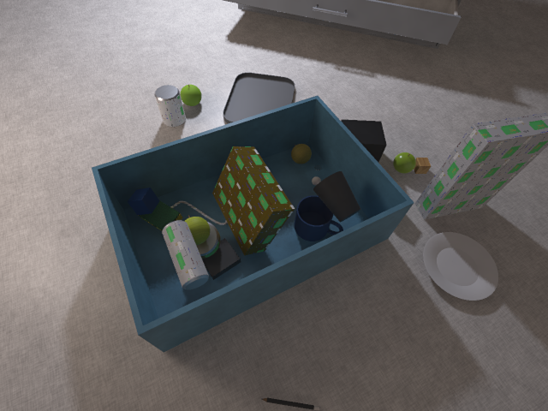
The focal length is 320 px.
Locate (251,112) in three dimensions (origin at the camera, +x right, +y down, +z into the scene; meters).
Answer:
(-0.077, -0.315, 1.087)

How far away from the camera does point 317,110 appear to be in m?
0.900

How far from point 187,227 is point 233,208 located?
0.156 m

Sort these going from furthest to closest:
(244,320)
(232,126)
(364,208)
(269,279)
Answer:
(364,208) > (232,126) > (244,320) > (269,279)

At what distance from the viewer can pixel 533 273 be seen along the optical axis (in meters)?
0.803

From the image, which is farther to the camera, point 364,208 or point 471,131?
point 364,208

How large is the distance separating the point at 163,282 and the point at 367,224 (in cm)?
48.3

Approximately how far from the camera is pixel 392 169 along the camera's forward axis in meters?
0.976

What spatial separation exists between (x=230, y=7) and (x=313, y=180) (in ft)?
3.505

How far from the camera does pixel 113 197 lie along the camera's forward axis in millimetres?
776

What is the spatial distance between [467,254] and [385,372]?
378mm

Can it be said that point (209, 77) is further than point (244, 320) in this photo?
Yes

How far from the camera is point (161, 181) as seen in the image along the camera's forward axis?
0.844m

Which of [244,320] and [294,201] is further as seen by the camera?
[294,201]

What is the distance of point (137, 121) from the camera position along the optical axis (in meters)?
1.048

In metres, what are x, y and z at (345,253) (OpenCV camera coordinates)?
(0.169, 0.114, 0.756)

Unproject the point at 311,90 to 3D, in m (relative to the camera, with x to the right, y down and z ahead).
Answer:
(0.136, -0.420, 1.170)

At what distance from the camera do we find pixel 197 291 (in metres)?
0.743

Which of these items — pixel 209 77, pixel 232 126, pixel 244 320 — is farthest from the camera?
pixel 209 77

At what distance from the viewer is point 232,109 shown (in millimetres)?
1093

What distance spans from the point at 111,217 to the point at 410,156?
2.609 ft

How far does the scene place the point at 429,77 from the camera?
1.241 m

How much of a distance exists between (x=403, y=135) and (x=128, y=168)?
0.839 metres
